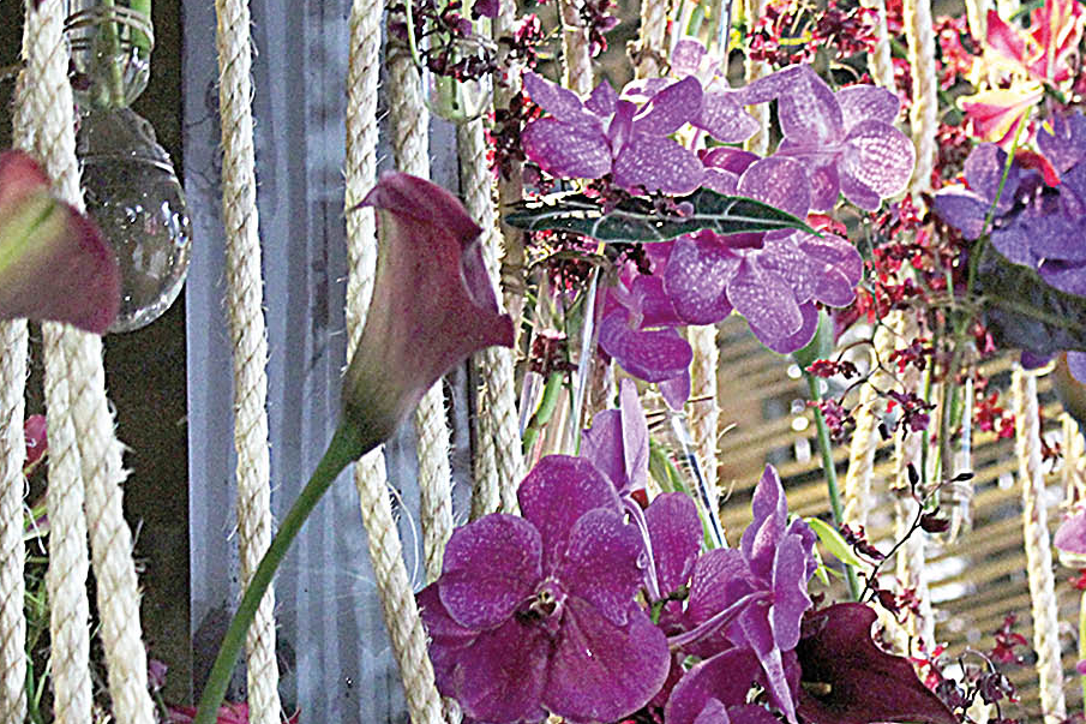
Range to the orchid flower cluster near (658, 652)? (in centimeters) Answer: About 121.5 cm.
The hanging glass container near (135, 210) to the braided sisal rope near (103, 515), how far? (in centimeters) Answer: About 14.6 cm.
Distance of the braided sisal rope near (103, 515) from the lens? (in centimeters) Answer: About 112.6 cm.
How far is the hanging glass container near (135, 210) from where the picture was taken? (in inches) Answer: About 48.0 in.
